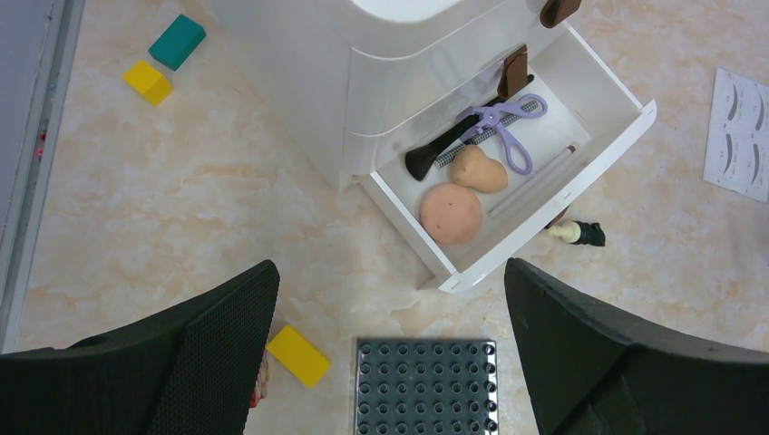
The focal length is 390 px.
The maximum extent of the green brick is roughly 2 inches.
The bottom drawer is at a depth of 16 inches.
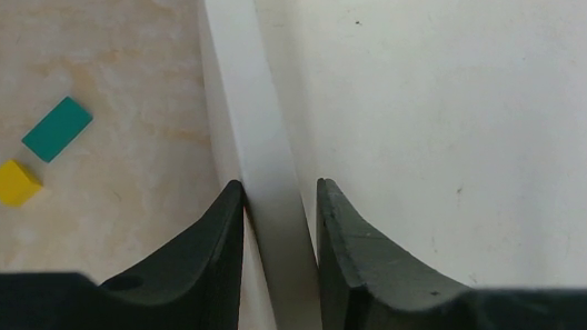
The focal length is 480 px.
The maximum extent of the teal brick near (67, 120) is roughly 2 inches.
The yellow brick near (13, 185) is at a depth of 14 inches.
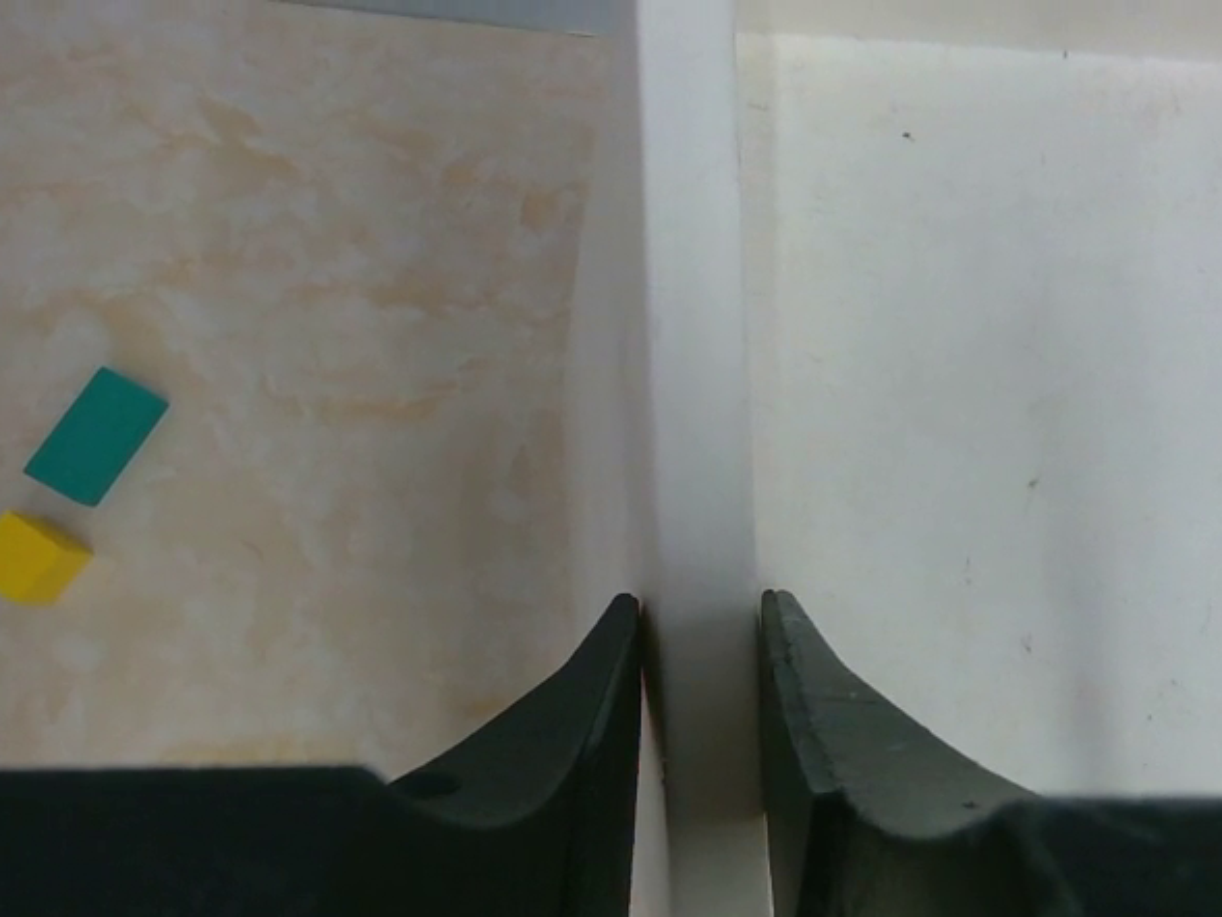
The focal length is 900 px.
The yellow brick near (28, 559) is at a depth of 13 inches.
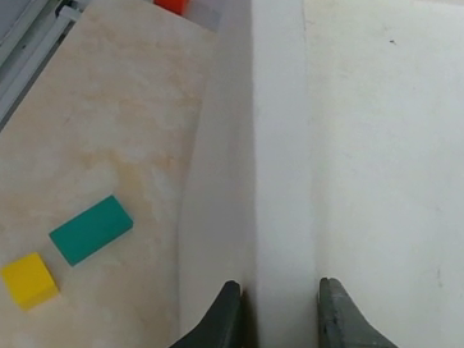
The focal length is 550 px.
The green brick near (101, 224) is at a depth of 15 inches.
